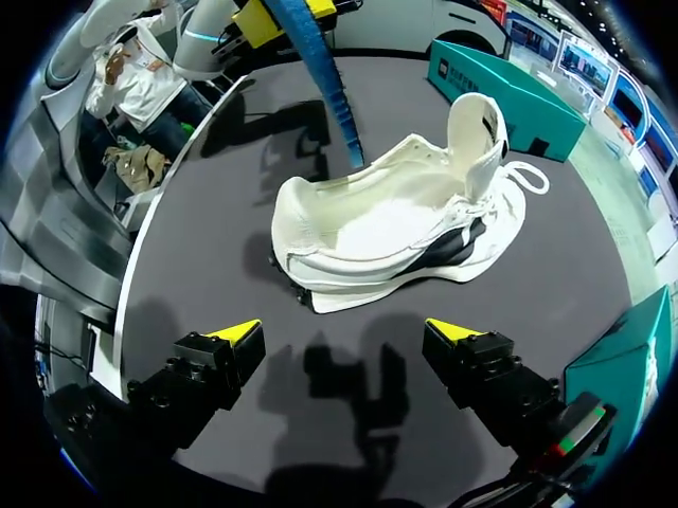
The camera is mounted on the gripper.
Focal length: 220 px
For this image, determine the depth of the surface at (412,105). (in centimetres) 41
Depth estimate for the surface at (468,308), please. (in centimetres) 20
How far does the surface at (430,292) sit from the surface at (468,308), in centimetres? 5
